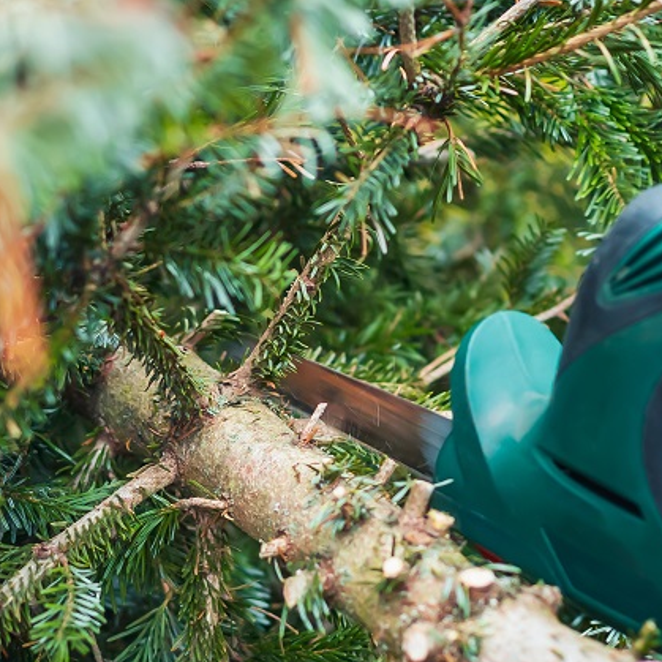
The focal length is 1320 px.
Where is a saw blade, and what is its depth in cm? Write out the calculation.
Position in the image: (370, 414)
Edges: (289, 375), (436, 447)
Size in the image = sqrt((436 - 289)^2 + (447 - 375)^2) = 164 px
Real size ≈ 9.2 cm
Depth = focal length * real size / size in the image = 1320 * 9.2 / 164 = 74.0 cm
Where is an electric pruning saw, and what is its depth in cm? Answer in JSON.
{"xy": [640, 435], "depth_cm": 59.4}
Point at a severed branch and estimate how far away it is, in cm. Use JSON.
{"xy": [349, 555], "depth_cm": 60.7}
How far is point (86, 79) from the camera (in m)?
0.330
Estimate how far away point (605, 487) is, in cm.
61.9
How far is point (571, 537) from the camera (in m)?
0.643
